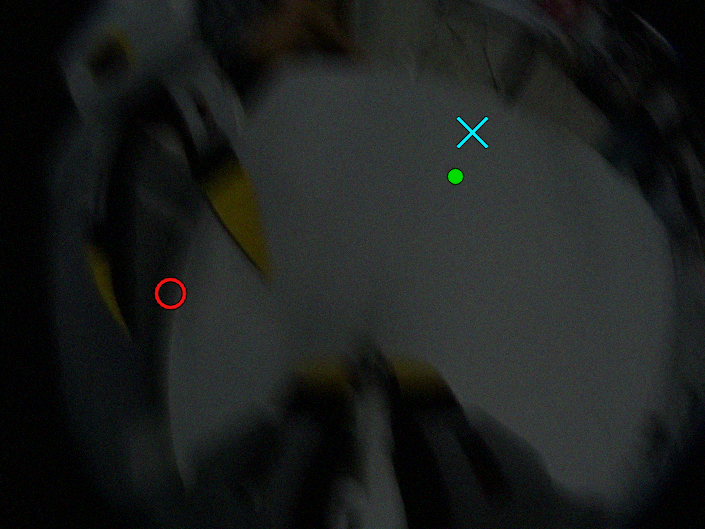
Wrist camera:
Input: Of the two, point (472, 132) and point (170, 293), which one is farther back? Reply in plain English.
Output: Checking point (472, 132) against point (170, 293), the farther from the camera turns out to be point (472, 132).
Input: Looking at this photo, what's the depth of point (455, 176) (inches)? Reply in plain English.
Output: Seen from the camera, point (455, 176) lies at a depth of 8.0 inches.
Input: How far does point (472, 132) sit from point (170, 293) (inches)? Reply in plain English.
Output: Point (170, 293) and point (472, 132) are 15.1 inches apart.
